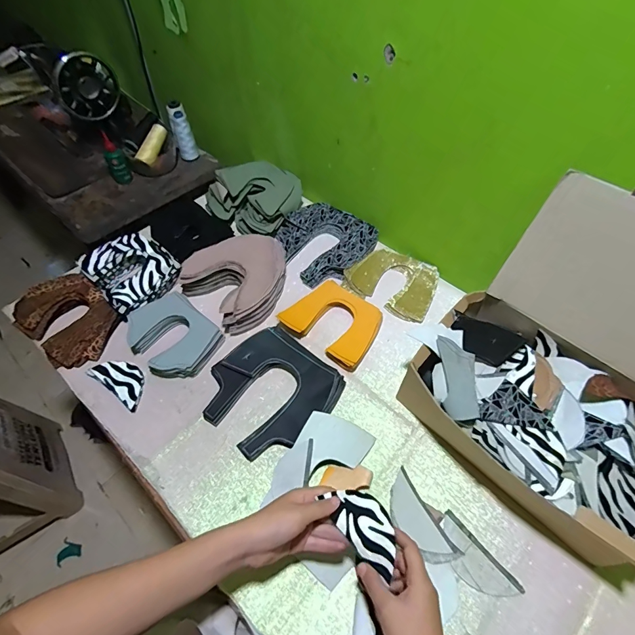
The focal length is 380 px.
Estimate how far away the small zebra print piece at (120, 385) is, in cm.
62.2
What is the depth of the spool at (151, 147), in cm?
92.9
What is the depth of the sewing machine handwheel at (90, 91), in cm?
87.2
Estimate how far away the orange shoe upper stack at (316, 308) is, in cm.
67.3
